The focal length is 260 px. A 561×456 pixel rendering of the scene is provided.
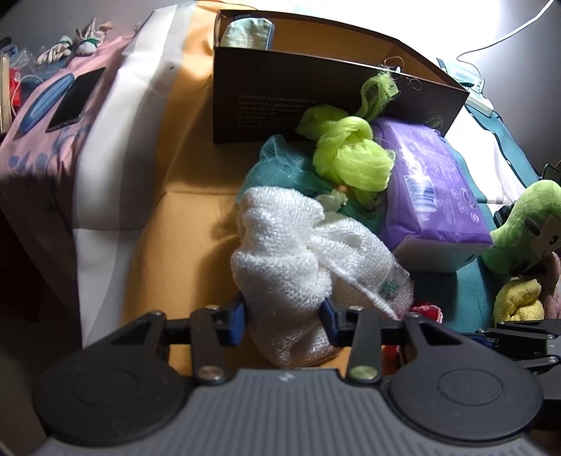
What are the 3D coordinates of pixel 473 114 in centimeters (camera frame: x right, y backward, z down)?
(47.7, -50.1, -30.8)

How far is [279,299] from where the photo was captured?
0.124m

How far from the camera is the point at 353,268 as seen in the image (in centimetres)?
15.4

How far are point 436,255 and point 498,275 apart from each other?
121mm

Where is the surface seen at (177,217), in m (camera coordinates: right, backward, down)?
(-0.093, -0.203, -0.013)

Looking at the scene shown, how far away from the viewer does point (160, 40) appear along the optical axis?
1.098 feet

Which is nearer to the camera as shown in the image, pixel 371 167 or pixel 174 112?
pixel 371 167

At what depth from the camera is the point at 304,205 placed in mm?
155

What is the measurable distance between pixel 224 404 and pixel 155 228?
18.0cm

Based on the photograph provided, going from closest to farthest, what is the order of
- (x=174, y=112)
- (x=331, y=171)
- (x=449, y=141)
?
(x=331, y=171) → (x=174, y=112) → (x=449, y=141)

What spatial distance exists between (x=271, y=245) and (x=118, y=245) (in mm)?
202

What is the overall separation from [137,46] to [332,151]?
42.4 centimetres

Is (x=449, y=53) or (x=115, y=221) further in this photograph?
(x=449, y=53)

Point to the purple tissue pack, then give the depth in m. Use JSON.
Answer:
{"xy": [435, 196], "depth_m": 0.186}

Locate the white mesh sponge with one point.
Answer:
(298, 253)

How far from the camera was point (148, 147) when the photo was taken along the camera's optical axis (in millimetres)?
269

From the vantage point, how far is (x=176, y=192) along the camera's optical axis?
21.5 centimetres

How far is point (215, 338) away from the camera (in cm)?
7.8

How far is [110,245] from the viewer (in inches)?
9.15
